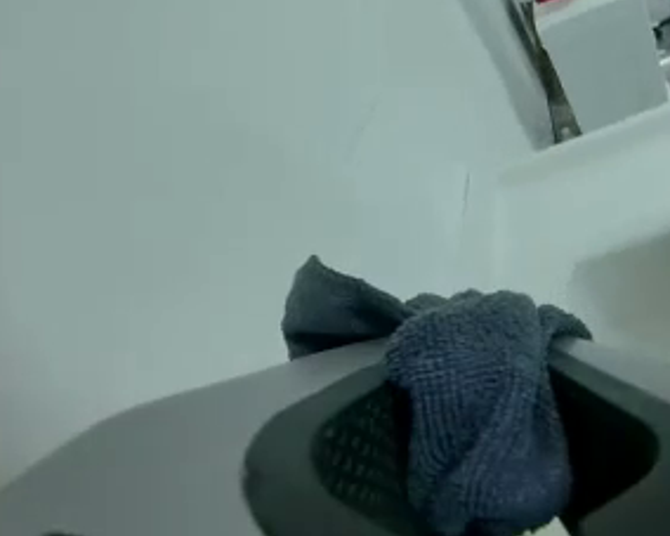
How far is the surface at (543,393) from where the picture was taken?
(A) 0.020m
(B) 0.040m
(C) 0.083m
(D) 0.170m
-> (C)
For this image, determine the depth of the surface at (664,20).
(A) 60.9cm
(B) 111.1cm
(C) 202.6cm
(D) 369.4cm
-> (B)
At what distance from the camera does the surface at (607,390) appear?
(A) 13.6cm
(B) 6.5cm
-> (B)
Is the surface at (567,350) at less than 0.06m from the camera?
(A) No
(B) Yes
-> (A)
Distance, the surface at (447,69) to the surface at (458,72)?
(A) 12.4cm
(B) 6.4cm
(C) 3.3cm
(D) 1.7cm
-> (B)
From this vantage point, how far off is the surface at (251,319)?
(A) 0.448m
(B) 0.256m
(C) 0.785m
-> (B)
